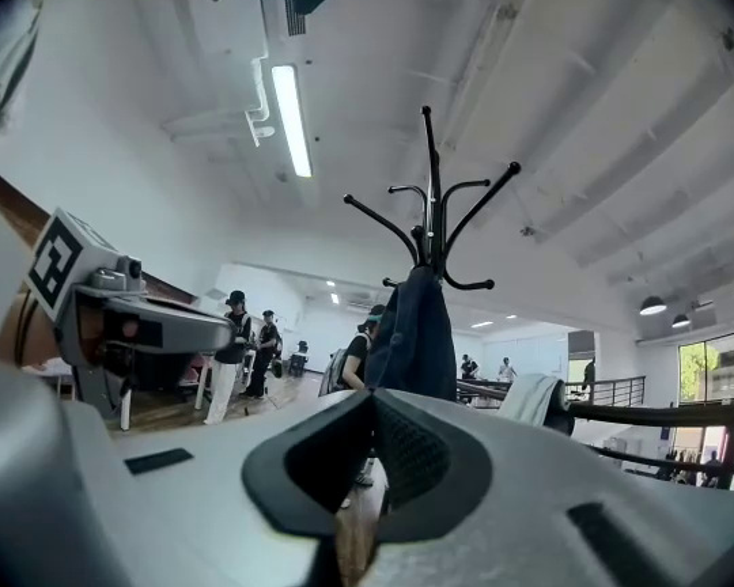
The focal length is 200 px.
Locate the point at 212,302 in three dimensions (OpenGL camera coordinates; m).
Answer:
(-2.521, -0.151, -2.914)

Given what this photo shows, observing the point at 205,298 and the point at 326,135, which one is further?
the point at 205,298

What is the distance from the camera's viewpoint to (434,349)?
0.241 m

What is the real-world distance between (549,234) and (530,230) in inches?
48.48

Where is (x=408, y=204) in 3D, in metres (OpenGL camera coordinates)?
(0.651, 1.407, -3.044)

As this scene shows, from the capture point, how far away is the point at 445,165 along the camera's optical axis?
7.110 ft

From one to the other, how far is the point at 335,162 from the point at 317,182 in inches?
19.78

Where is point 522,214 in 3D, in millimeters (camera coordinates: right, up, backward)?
(2442, 1247, -2631)

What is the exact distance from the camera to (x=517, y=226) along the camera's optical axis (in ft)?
9.502

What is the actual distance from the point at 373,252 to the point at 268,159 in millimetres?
2104

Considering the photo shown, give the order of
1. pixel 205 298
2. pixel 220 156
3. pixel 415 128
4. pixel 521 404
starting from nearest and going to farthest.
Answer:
1. pixel 521 404
2. pixel 415 128
3. pixel 220 156
4. pixel 205 298

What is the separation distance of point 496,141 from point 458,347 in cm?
481.6

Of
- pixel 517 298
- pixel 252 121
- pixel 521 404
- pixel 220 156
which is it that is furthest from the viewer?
pixel 517 298

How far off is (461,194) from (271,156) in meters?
2.687

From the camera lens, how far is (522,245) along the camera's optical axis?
10.534 ft

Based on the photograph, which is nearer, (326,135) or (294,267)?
(326,135)

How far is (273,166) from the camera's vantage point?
8.023ft

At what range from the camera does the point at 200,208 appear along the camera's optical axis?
232.2 centimetres

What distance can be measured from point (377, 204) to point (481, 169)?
165.4cm

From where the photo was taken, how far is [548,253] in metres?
3.162

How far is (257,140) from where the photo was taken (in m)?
1.535

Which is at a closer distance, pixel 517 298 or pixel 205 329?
pixel 205 329

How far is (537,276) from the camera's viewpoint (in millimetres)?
3214
